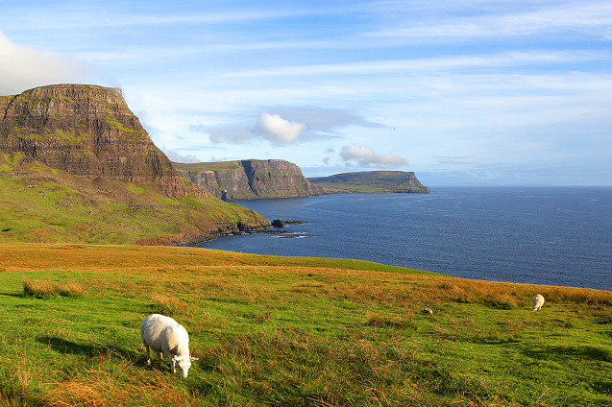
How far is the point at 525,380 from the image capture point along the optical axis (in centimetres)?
1114

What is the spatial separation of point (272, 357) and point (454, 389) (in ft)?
16.8

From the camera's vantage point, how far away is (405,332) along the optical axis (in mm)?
17225

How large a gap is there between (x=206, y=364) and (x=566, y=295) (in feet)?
110

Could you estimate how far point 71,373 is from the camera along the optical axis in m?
9.21

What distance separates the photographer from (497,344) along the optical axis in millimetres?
16385

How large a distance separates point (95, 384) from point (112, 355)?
14.0ft

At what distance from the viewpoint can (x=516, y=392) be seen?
1002 centimetres

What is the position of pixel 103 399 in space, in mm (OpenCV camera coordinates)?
(-3812, 3719, 7428)

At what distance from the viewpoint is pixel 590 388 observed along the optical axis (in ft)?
35.0

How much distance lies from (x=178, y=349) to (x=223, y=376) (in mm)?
1702

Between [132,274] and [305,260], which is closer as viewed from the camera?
[132,274]

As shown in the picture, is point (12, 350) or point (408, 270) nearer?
point (12, 350)

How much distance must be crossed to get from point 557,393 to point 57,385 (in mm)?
12048

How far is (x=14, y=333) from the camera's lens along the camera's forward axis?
12.9 m

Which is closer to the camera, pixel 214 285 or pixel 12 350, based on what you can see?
pixel 12 350

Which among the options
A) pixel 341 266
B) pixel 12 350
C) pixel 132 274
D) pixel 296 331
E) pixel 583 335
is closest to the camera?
pixel 12 350

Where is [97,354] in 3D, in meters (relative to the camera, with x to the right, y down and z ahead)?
(-6.20, 4.54, 11.73)

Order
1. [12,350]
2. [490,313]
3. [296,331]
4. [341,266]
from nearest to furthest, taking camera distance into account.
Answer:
1. [12,350]
2. [296,331]
3. [490,313]
4. [341,266]

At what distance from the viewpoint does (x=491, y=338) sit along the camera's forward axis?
17.2 meters

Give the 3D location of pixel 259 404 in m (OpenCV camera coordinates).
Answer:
(-1.05, 4.62, 8.95)

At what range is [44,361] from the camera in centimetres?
1057

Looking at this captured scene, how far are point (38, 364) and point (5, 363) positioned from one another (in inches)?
32.9
